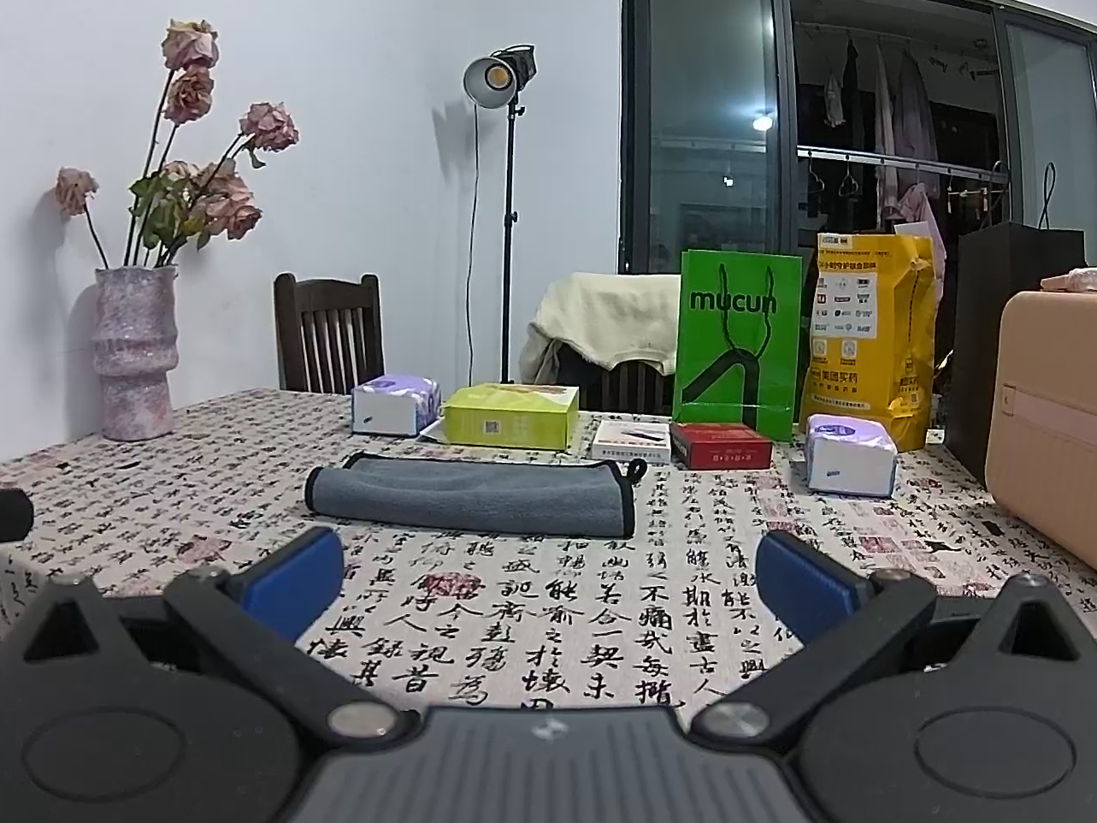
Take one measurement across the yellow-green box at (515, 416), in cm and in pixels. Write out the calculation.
Physical span ≈ 16.6 cm
Opposite edges: (444, 415), (576, 417)
Span in pixels = √((576 - 444)² + (417 - 415)²) = 132 px
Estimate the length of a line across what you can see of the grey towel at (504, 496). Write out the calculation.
Physical span ≈ 27.8 cm
Opposite edges: (305, 490), (632, 500)
Span in pixels = √((632 - 305)² + (500 - 490)²) = 327 px
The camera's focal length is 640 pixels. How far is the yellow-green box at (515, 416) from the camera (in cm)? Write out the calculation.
Depth = focal length × physical span / span in pixels = 640 × 16.6 / 132 = 80.5 cm
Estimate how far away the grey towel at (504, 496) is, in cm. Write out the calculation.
Depth = focal length × physical span / span in pixels = 640 × 27.8 / 327 = 54.4 cm
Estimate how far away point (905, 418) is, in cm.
77.1
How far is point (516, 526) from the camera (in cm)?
50.4
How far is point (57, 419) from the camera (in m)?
0.659
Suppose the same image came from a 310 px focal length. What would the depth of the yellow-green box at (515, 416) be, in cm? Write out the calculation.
Depth = focal length × physical span / span in pixels = 310 × 16.6 / 132 = 39.0 cm
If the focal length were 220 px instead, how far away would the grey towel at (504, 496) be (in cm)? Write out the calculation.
Depth = focal length × physical span / span in pixels = 220 × 27.8 / 327 = 18.7 cm
